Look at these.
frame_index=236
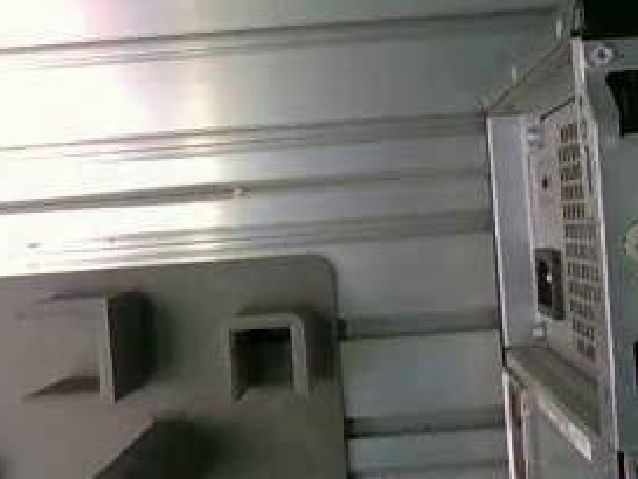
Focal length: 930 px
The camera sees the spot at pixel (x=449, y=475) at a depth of three hundred seventy-one millimetres.
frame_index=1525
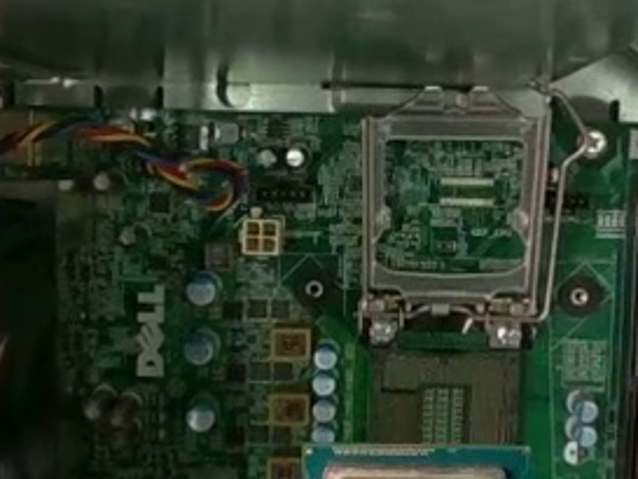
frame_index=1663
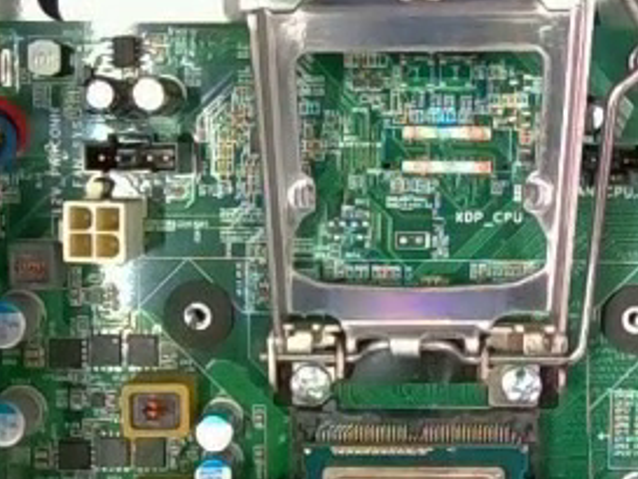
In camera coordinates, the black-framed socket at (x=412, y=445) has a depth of one hundred fifty-four millimetres.
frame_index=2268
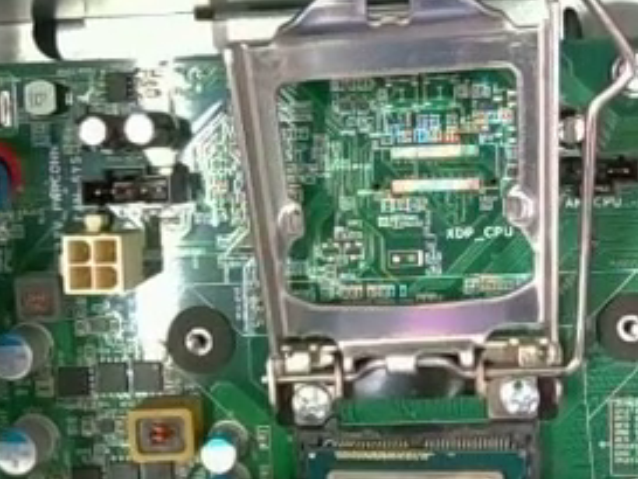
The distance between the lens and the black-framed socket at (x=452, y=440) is one hundred sixty millimetres.
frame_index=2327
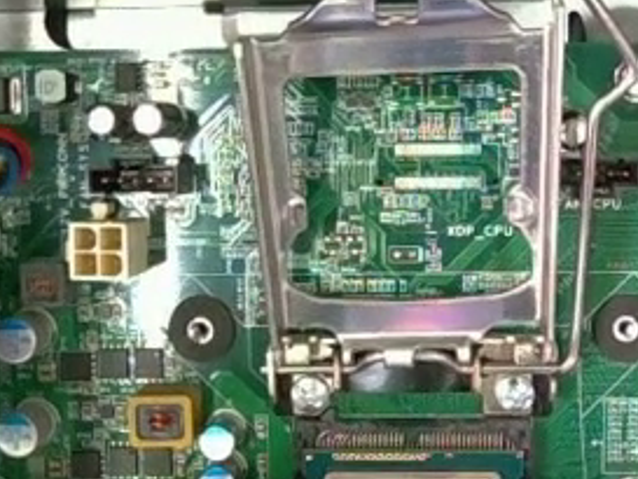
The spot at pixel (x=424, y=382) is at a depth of one hundred sixty millimetres.
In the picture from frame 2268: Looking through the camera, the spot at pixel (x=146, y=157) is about one hundred fifty-nine millimetres away.
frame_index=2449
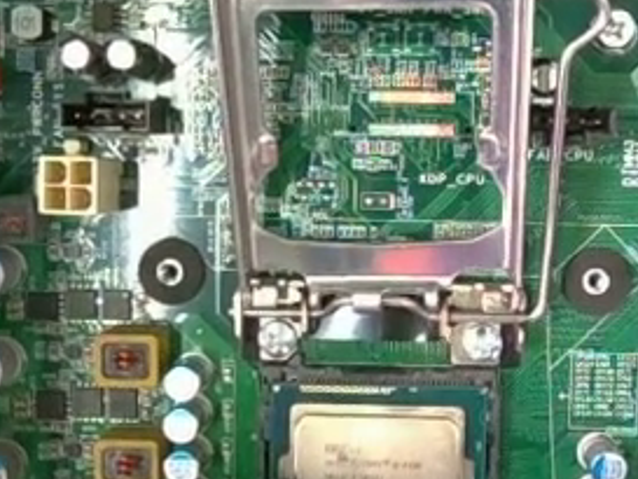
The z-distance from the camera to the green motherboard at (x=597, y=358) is one hundred sixty-two millimetres.
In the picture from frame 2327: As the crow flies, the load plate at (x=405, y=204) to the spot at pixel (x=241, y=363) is forty-one millimetres.
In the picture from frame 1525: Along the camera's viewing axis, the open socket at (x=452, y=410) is two hundred sixty-two millimetres out.
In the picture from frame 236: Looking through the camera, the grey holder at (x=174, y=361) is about three hundred seventy-three millimetres away.
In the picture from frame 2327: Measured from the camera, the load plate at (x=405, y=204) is one hundred sixty-two millimetres away.
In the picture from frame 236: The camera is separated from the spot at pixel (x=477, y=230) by three hundred sixty-nine millimetres.
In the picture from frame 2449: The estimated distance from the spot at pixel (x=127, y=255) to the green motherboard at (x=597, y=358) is eighty-six millimetres.
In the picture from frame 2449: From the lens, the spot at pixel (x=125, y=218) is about one hundred sixty-eight millimetres away.
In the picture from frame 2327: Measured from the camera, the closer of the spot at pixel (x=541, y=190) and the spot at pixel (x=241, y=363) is the spot at pixel (x=541, y=190).
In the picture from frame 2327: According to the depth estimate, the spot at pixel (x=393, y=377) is one hundred sixty millimetres from the camera.
